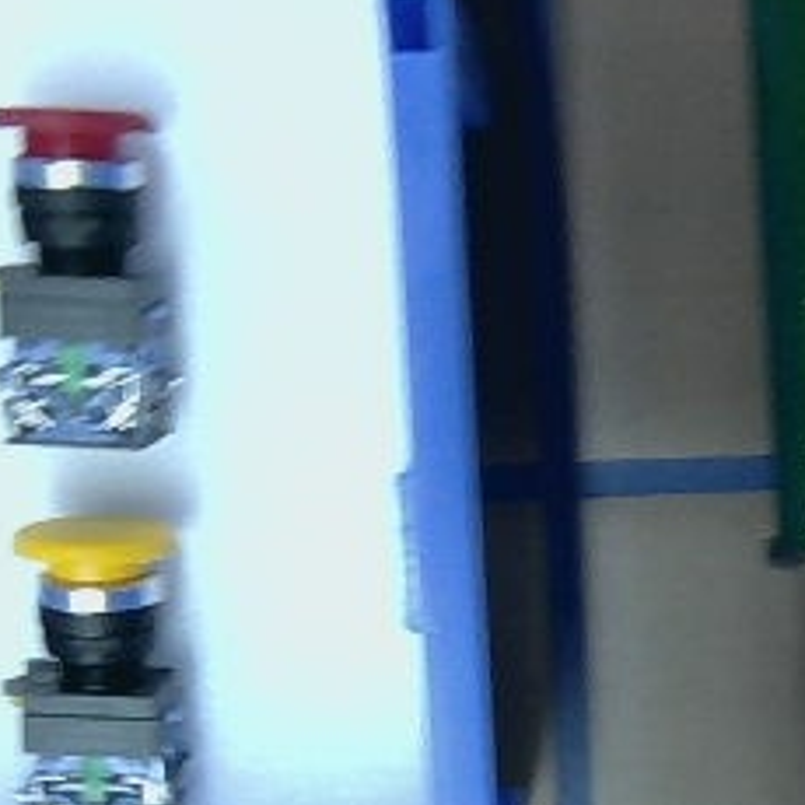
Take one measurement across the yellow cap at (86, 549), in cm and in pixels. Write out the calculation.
Actual size ≈ 3.6 cm
Edge pixels: (15, 549), (173, 549)
Size in pixels = 173 - 15 = 158 px
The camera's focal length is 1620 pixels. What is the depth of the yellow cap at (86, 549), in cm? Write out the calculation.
Depth = focal length · actual size / size in pixels = 1620 · 3.6 / 158 = 36.9 cm
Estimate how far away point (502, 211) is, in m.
0.423
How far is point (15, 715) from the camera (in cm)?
41.3
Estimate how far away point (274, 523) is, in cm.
40.4
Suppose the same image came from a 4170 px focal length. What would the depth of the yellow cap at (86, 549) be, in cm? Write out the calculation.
Depth = focal length · actual size / size in pixels = 4170 · 3.6 / 158 = 95.0 cm
